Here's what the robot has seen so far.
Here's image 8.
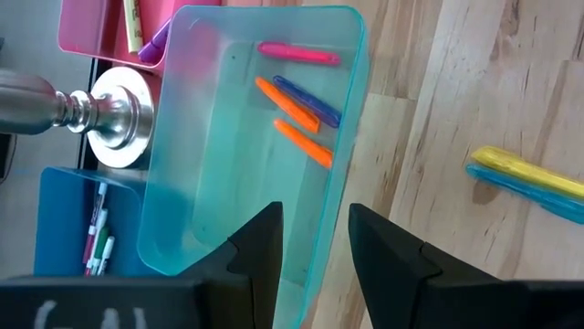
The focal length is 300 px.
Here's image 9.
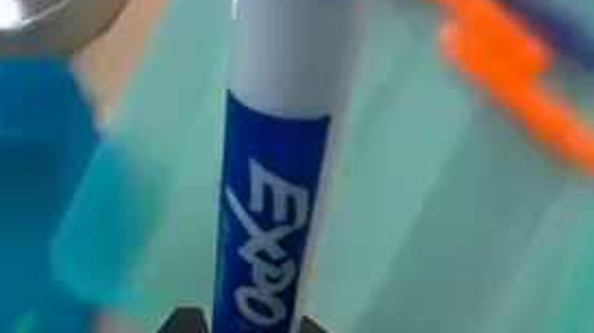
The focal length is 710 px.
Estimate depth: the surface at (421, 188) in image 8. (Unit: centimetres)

About 24.8 centimeters.

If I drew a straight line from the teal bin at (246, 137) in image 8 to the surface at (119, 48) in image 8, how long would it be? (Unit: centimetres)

About 23.7 centimeters.

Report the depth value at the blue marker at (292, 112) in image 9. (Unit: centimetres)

About 5.8 centimeters.

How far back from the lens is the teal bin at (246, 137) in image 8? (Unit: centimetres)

About 32.0 centimeters.

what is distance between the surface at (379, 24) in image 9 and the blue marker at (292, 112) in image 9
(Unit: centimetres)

About 30.9 centimeters.

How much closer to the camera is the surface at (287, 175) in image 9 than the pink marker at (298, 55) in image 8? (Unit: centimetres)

22.1 centimeters.

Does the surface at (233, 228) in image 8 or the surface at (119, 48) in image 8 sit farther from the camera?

The surface at (119, 48) in image 8.

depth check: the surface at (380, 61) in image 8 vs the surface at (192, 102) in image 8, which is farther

The surface at (192, 102) in image 8.

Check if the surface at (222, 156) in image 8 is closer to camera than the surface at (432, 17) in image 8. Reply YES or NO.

NO.

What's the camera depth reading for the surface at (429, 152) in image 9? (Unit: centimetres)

About 33.1 centimeters.

